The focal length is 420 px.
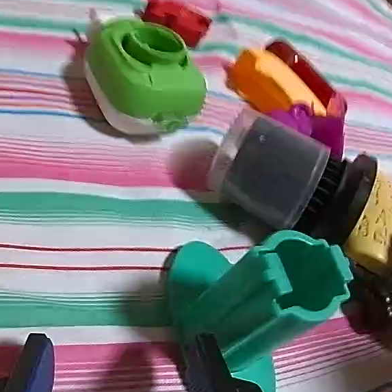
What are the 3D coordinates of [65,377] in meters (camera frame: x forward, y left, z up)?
(0.123, 0.041, -0.059)

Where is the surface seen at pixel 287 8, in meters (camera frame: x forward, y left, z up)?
(0.378, -0.094, 0.182)

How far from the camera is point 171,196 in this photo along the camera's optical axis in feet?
0.615

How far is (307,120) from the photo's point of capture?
213 mm

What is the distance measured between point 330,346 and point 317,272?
65 mm

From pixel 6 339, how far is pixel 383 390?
166 mm

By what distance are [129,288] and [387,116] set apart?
0.288 metres

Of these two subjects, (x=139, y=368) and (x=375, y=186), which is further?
(x=375, y=186)

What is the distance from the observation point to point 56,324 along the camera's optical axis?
132mm

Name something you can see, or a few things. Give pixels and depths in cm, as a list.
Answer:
- grey cup (273,172): 17.2 cm
- teal spool (257,302): 11.9 cm

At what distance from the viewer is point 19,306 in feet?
0.427

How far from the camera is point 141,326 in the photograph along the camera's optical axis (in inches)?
5.70

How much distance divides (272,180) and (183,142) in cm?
5.9

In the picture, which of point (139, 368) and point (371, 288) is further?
point (371, 288)

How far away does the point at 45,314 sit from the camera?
133mm

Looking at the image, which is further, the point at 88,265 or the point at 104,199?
the point at 104,199

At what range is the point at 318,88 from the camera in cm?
27.1

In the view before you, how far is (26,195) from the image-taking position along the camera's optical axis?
0.157 m
